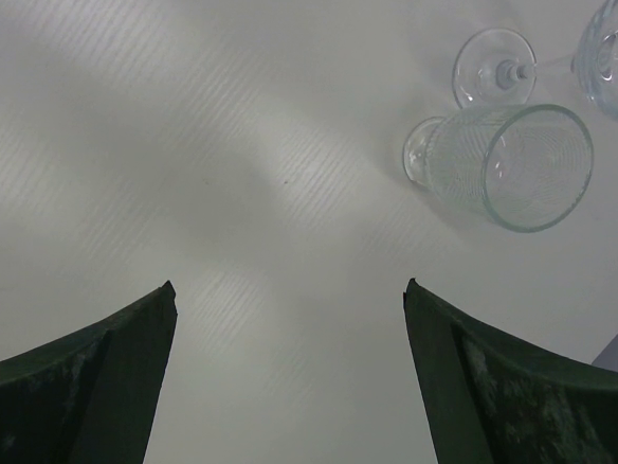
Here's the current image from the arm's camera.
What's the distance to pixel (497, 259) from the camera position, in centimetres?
about 35.9 cm

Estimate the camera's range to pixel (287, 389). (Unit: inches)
about 13.7 in

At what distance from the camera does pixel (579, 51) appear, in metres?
about 0.216 m

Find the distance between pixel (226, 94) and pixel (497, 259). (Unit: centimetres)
about 26.0 cm

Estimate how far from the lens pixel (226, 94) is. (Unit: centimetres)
about 28.3 cm

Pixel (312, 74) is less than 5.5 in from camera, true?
nope

